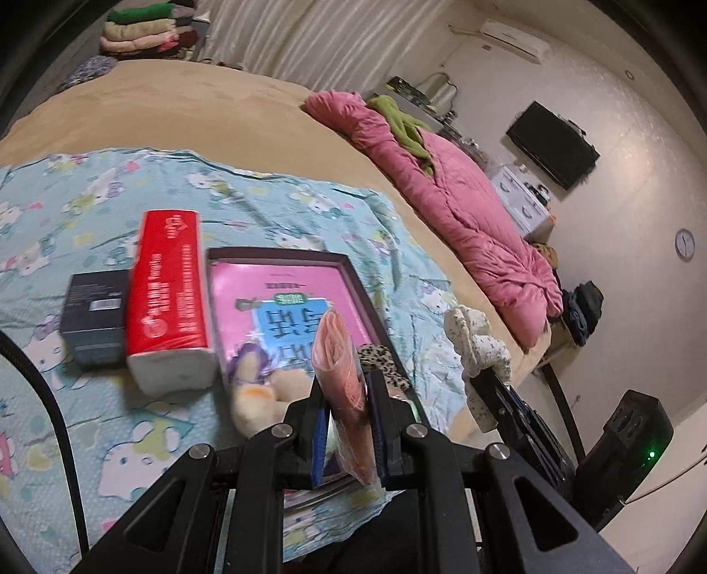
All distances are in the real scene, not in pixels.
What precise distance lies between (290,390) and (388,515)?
0.669ft

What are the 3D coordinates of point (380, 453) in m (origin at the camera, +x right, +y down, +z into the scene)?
(0.009, 0.044, 0.074)

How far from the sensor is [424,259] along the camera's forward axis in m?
0.603

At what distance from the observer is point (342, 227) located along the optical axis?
0.534 meters

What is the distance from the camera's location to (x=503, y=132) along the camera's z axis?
182.3 centimetres

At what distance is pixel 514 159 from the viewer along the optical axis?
1.820 m

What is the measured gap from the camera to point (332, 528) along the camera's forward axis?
0.712ft

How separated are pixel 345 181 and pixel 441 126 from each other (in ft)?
7.636

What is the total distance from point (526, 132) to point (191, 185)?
252.0cm

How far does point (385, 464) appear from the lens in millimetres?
68

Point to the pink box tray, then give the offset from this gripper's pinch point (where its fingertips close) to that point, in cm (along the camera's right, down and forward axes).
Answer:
(283,261), offset (-9.7, -10.3, 24.5)

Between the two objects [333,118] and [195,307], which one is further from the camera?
[333,118]

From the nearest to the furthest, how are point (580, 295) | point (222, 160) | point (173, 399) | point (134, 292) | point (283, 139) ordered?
point (134, 292)
point (173, 399)
point (222, 160)
point (283, 139)
point (580, 295)

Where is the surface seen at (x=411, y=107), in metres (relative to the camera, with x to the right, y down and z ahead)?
(0.636, -2.117, 2.225)

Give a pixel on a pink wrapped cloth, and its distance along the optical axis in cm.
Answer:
[340,353], 9.3 cm

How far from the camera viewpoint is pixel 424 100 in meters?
2.424

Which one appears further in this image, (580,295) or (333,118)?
(580,295)

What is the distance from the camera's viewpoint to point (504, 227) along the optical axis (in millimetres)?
856

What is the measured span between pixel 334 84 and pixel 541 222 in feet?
8.064

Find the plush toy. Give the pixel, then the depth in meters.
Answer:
[261,392], 0.206 meters
